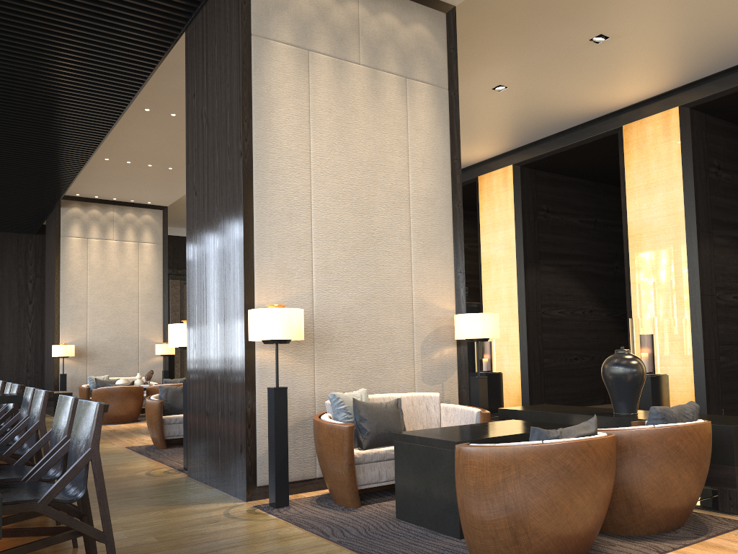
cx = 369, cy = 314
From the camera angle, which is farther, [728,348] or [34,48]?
[728,348]

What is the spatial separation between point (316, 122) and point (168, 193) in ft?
26.5

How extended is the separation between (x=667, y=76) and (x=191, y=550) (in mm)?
7818

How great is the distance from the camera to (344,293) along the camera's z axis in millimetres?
5017

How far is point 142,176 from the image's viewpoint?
11050 mm

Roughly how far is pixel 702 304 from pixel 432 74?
492 cm

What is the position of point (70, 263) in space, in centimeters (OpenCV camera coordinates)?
(-569, -97, 1215)

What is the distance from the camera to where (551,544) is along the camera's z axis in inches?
112

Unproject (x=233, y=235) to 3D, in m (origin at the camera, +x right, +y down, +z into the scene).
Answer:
(-1.00, -0.58, 4.71)

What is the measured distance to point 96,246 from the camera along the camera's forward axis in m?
12.4

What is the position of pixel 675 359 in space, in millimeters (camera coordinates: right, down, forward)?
(4036, 589, 8398)

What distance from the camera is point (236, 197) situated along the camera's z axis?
15.3ft

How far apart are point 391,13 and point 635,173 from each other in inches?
196

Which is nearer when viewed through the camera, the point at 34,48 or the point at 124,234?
the point at 34,48

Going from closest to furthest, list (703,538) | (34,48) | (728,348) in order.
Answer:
(703,538)
(34,48)
(728,348)

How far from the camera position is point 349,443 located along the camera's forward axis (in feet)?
13.6

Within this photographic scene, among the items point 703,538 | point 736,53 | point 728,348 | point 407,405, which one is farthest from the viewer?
point 728,348

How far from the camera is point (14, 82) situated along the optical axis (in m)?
6.74

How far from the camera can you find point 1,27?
5591 millimetres

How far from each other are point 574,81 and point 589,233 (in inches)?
164

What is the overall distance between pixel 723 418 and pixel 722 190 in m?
5.59

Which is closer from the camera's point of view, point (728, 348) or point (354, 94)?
point (354, 94)

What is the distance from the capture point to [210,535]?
361cm
